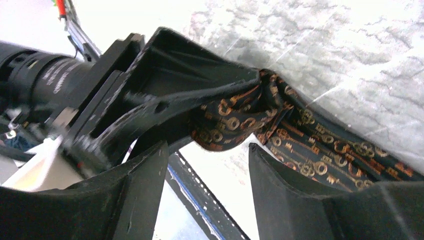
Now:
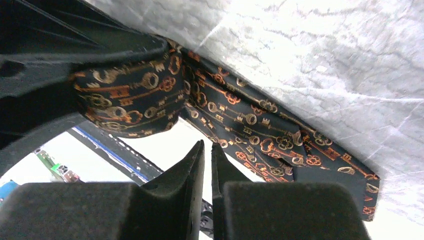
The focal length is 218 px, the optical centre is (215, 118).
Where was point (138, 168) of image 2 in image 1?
[205, 208]
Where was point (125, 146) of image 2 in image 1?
[200, 183]
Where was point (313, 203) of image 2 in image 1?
on the gripper
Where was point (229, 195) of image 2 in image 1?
on the gripper
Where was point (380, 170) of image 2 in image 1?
out of view
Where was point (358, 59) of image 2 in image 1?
out of view
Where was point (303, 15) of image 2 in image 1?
out of view
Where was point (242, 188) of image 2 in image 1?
on the gripper
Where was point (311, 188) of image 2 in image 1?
on the gripper
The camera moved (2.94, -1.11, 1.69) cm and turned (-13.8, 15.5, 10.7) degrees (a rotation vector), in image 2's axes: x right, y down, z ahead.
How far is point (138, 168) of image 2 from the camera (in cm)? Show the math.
Match in image 1: (205, 208)
Lens distortion: small
With the camera's turn undone = (205, 208) rotated by (13.8, -15.5, -10.7) degrees = (159, 159)
Disparity in x = 159 - 138 = 21 px
Pixels from centre = 159 - 215 = -56 px
Depth = (focal length × move right - pixels from centre × move ahead) / disparity = (218 × 2.94 - (-56) × 1.69) / 21 = (640.92 - (-94.64)) / 21 = 735.56 / 21 = 35.0 cm
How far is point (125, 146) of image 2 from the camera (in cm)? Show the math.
Match in image 1: (200, 183)
Lens distortion: small
With the camera's turn undone = (200, 183) rotated by (13.8, -15.5, -10.7) degrees = (148, 138)
Disparity in x = 148 - 125 = 23 px
Pixels from centre = 148 - 215 = -67 px
Depth = (focal length × move right - pixels from centre × move ahead) / disparity = (218 × 2.94 - (-67) × 1.69) / 23 = (640.92 - (-113.23)) / 23 = 754.15 / 23 = 32.8 cm
